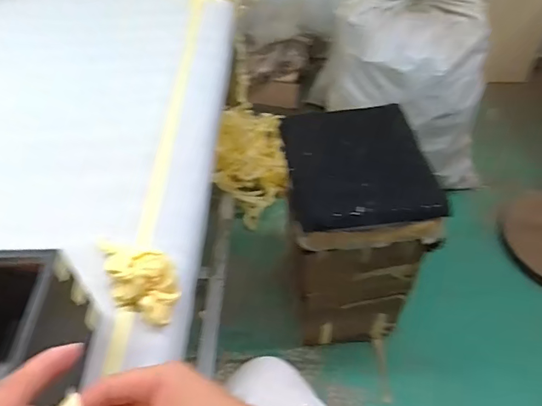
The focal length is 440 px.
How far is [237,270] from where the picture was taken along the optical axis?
1.434 meters

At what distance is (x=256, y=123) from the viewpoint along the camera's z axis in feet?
4.982

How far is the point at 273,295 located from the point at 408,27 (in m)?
0.886

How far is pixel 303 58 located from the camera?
1839 millimetres

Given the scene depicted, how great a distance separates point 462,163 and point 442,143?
0.249 metres

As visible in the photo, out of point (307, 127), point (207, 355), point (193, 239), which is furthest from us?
point (207, 355)

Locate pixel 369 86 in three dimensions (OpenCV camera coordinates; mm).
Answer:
(287, -340, 1287)

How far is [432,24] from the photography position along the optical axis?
1.247 meters

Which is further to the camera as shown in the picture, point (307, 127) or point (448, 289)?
point (448, 289)

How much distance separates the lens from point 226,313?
55.51 inches

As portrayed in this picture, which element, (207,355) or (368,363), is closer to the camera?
(207,355)

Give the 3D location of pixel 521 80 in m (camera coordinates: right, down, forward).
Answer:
(1.076, -0.528, 1.908)

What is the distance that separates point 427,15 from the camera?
4.108 feet

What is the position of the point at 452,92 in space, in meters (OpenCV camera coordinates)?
(0.516, -0.314, 1.259)

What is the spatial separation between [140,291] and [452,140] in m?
1.222

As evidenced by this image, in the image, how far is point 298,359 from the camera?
1187 mm

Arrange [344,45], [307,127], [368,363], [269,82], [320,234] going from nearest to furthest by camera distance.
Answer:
[320,234] → [307,127] → [368,363] → [344,45] → [269,82]

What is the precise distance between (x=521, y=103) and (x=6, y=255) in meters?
2.058

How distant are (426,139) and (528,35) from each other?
986mm

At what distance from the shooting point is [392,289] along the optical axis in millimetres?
1041

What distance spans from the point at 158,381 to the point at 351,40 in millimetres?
1232

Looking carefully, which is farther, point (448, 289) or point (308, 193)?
point (448, 289)

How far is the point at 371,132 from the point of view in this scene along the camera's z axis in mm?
904
